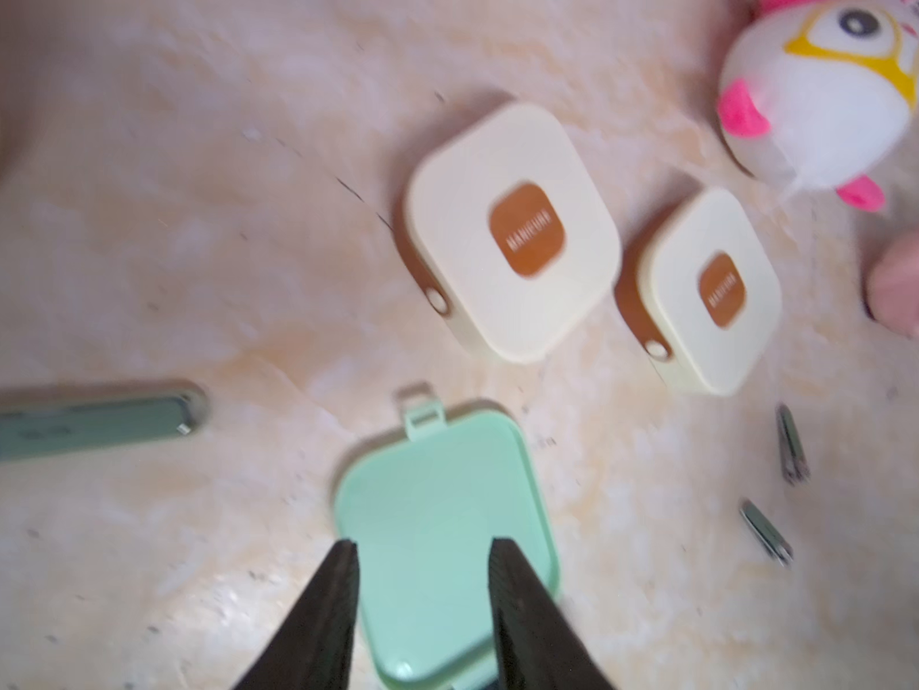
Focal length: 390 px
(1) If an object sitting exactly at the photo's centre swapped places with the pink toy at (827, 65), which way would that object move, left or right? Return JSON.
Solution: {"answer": "right"}
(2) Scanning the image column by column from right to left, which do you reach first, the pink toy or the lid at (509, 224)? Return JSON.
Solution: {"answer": "the pink toy"}
